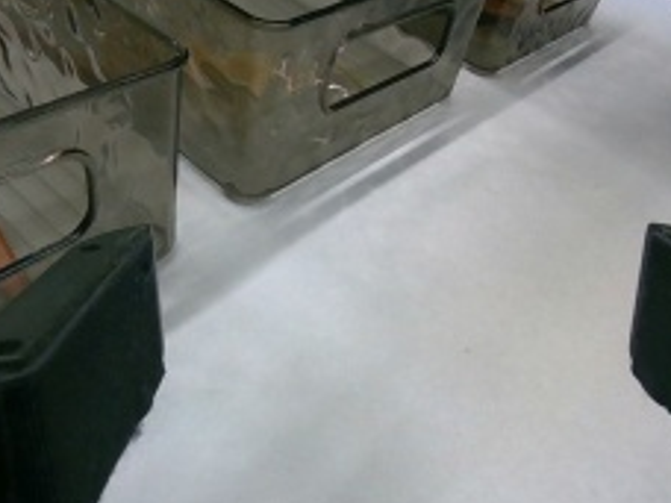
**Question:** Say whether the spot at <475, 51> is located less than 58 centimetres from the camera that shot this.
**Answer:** yep

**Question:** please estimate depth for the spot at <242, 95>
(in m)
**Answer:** 0.213 metres

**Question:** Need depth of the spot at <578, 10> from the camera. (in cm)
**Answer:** 40.0 centimetres

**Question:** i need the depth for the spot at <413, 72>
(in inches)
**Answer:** 11.1 inches

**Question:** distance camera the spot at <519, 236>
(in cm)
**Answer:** 26.3 centimetres

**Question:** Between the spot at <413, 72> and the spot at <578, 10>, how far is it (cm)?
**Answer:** 18.6 centimetres

